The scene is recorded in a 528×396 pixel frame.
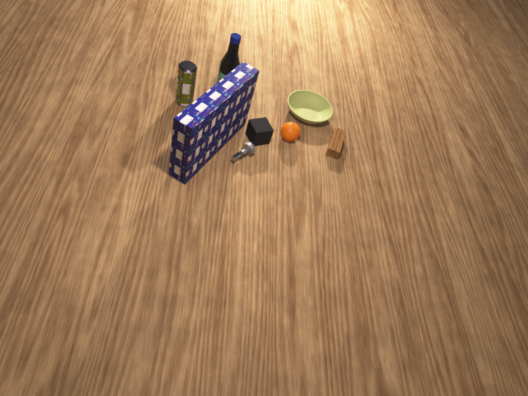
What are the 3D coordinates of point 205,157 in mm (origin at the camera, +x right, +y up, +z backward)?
(-160, 109, -1153)

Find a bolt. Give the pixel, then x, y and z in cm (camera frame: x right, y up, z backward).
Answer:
[246, 150], at (-5.1, 13.6, -121.8)

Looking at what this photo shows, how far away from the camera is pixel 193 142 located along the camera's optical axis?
1.017m

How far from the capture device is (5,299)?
2.782 feet

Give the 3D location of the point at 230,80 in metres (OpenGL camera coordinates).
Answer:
(-0.087, 0.307, -1.109)

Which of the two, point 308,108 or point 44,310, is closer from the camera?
point 44,310

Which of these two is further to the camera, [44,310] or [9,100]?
[9,100]

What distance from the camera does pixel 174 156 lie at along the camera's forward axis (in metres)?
1.068

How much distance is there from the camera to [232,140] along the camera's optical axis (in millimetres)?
1266

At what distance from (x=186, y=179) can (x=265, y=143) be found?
11.41 inches

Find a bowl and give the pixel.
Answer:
(309,106)

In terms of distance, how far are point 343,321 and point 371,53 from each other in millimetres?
1210

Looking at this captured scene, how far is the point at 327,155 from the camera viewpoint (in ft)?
4.329

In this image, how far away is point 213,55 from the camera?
1.501m

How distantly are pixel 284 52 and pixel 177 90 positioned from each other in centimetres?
53.8

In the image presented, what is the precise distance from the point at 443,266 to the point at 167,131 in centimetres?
86.0

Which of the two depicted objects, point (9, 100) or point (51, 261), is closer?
point (51, 261)

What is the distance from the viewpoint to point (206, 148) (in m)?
1.125

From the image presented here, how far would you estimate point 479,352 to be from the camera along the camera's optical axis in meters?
1.024
